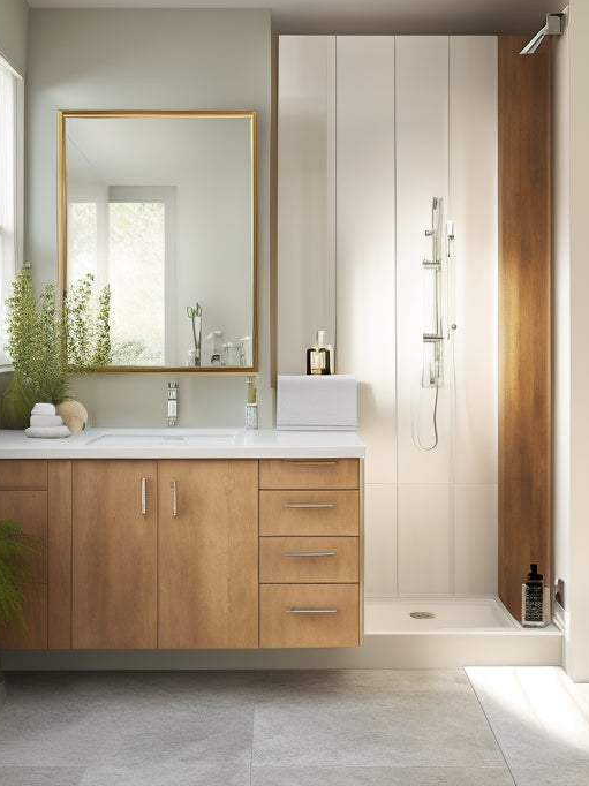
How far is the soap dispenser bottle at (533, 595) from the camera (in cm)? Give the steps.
Edge pixels: (536, 564), (534, 628)
Physical size ≈ 24.8 cm
Size in pixels = √((536 − 534)² + (628 − 564)²) = 64 px
Focal length ≈ 930 px
Distance = focal length × physical size / size in pixels = 930 × 24.8 / 64 = 360.4 cm
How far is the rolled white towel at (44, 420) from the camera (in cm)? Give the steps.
Edge pixels: (29, 421), (62, 421)
Physical size ≈ 12.6 cm
Size in pixels = 62 − 29 = 33 px
Distance = focal length × physical size / size in pixels = 930 × 12.6 / 33 = 355.1 cm
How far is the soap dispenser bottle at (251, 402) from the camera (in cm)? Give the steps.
Edge pixels: (252, 375), (251, 429)
Physical size ≈ 23.1 cm
Size in pixels = √((252 − 251)² + (429 − 375)²) = 54 px
Distance = focal length × physical size / size in pixels = 930 × 23.1 / 54 = 397.8 cm
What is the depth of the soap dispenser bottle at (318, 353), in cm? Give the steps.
Edge pixels: (320, 330), (320, 375)
Physical size ≈ 19.5 cm
Size in pixels = 375 − 330 = 45 px
Distance = focal length × physical size / size in pixels = 930 × 19.5 / 45 = 403.0 cm
